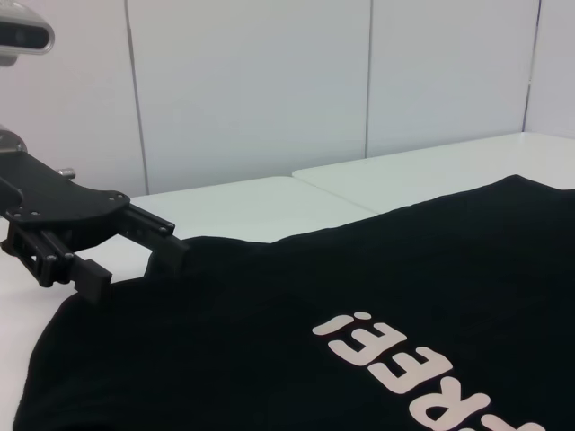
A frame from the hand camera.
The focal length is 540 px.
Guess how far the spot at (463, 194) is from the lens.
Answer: 752 mm.
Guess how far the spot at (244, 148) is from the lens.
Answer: 896 mm.
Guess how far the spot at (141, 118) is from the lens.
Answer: 812 mm.
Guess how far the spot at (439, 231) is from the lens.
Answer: 620 mm.
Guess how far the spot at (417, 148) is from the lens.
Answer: 1046 mm.
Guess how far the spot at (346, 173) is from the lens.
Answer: 879 mm.
